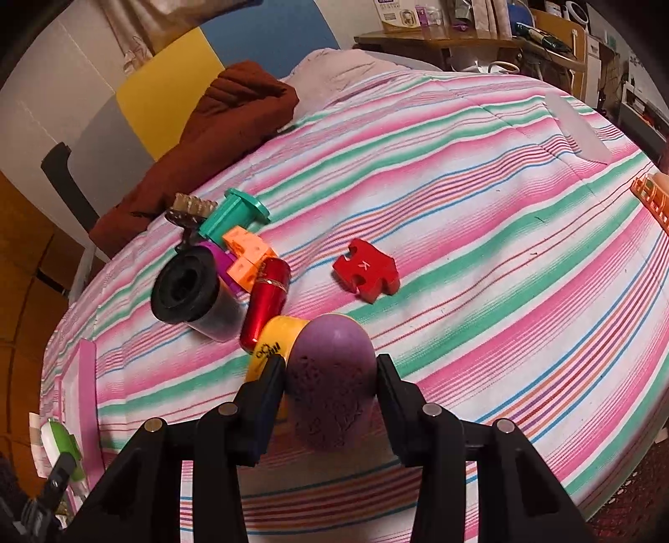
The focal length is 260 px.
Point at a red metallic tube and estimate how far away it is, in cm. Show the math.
Pixel: (267, 301)
Edge pixels: (249, 353), (280, 259)
Size in pixels = sqrt((280 - 249)^2 + (353 - 259)^2) = 99 px
Physical size ≈ 7.2 cm
Distance from the camera = focal length * physical size / size in pixels = 260 * 7.2 / 99 = 18.9 cm
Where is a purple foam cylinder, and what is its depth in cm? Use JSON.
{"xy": [330, 380], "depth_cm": 10.1}
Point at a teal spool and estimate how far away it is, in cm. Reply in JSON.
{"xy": [234, 215], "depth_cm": 23.3}
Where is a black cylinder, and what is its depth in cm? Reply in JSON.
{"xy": [188, 292], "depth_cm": 15.3}
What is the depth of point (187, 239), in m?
0.259
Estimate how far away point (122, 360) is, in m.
0.237
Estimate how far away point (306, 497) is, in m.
0.120
